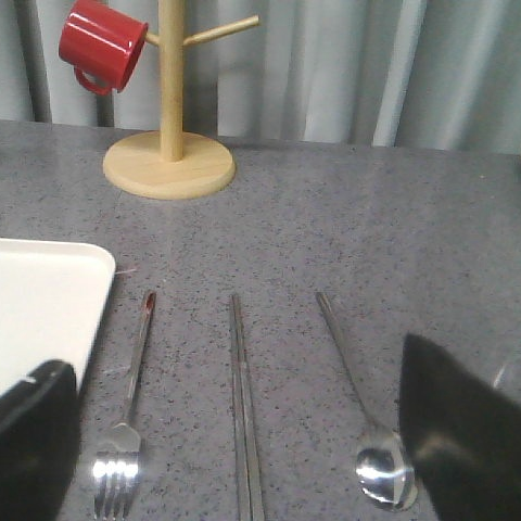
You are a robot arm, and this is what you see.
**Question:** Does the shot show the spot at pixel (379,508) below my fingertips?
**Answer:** yep

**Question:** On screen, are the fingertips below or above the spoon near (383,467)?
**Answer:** above

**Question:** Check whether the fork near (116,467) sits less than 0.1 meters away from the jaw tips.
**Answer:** nope

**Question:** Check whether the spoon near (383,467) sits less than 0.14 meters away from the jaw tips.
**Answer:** nope

